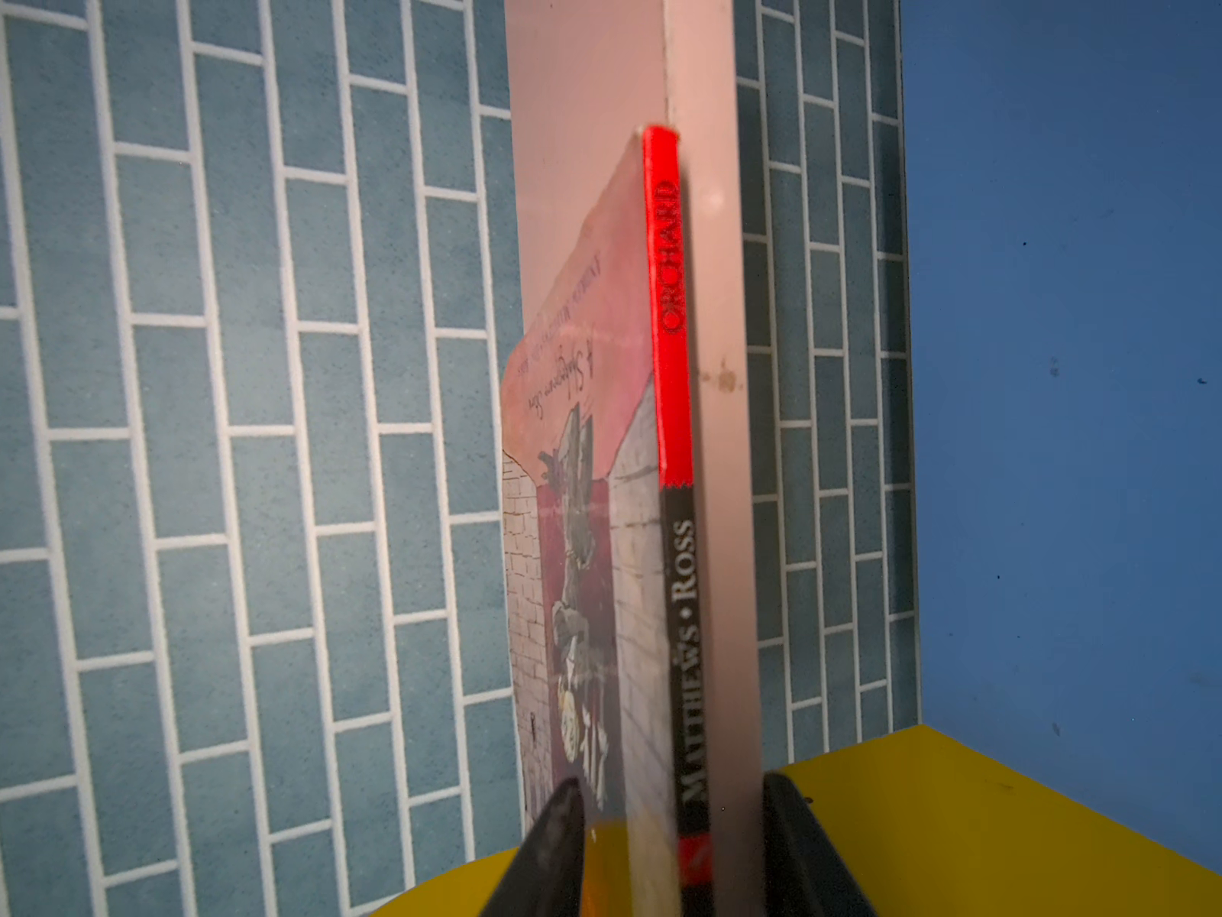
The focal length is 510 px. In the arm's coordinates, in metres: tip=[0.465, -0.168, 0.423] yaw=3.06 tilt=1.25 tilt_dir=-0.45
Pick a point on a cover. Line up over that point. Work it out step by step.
Cover: at (598, 383)
Where the gripper would land: (671, 782)
Offset right in the image: about -0.006 m
Offset up in the image: about 0.068 m
Image right, in the arm's axes = (cos(yaw), sin(yaw)) = (cos(3.06), sin(3.06)) = (-0.997, 0.082)
Image up, in the arm's axes = (-sin(yaw), cos(yaw)) = (-0.082, -0.997)
Move = offset right * image right + offset up * image up = -0.006 * (-0.997, 0.082) + 0.068 * (-0.082, -0.997) = (0.000, -0.068) m
Target = tip + move = (0.465, -0.168) + (0.000, -0.068) = (0.465, -0.236) m
Distance to move = sqrt(0.000^2 + (-0.068)^2) = 0.068 m
Lined up before moving (within 0.02 m)? 0.068 >= 0.02, so no
